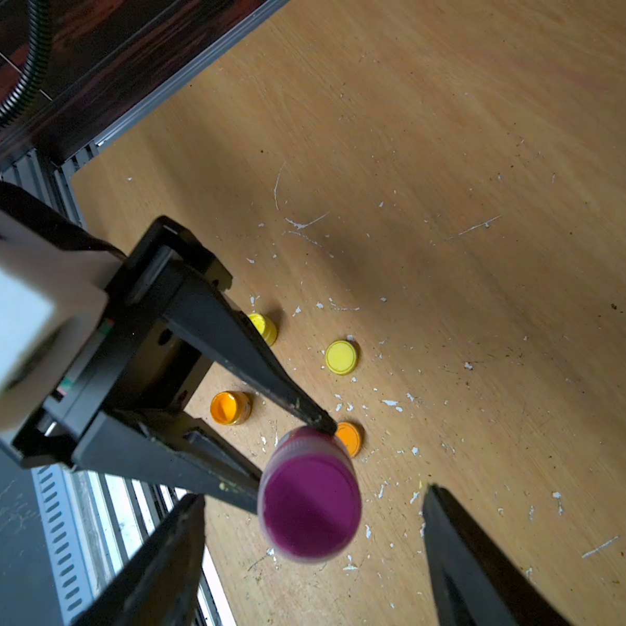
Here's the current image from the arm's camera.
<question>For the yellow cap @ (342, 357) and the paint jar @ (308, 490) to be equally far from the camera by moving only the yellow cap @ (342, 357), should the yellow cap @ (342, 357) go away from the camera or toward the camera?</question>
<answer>toward the camera</answer>
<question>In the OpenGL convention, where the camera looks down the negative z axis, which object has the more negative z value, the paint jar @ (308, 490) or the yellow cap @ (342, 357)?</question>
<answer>the yellow cap</answer>
